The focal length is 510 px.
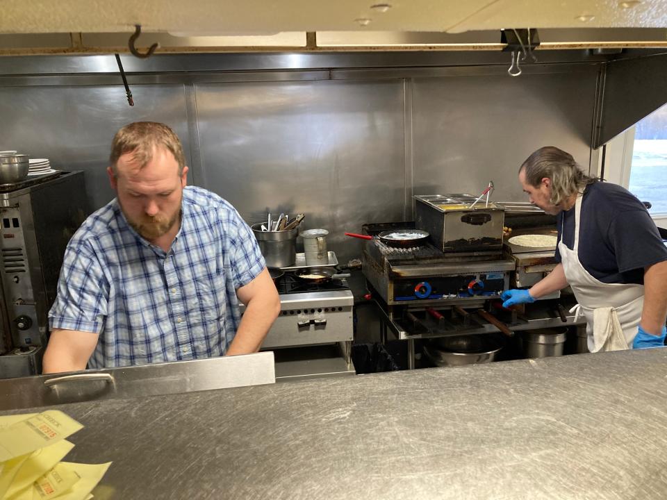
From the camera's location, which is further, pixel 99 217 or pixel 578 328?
pixel 578 328

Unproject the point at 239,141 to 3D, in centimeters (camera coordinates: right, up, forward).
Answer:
(-60, 69, 323)

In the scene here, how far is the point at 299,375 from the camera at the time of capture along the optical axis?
2615mm

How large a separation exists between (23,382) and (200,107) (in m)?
2.38

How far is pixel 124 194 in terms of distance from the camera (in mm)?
1578

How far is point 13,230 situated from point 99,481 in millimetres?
1865

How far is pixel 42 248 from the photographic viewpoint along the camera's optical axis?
237cm

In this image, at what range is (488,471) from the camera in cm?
76

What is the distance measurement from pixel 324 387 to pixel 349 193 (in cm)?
248

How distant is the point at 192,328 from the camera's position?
178cm

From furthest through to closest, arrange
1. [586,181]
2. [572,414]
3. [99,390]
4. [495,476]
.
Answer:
[586,181] → [99,390] → [572,414] → [495,476]

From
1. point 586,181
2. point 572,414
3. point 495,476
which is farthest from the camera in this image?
point 586,181

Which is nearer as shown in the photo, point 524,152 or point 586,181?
point 586,181

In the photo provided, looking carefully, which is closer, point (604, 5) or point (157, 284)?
point (604, 5)

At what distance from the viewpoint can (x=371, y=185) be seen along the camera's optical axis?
341 centimetres

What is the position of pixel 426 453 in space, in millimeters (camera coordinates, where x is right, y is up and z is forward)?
(146, -319, 800)

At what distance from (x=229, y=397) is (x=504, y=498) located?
514 millimetres

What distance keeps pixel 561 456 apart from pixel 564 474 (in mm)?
39

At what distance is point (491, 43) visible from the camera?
1.27 metres

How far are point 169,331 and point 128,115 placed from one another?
6.09 feet

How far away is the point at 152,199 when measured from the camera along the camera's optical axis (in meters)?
1.58

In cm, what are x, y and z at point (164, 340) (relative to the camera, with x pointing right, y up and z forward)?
(-58, -31, 175)

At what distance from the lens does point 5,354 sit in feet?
7.50
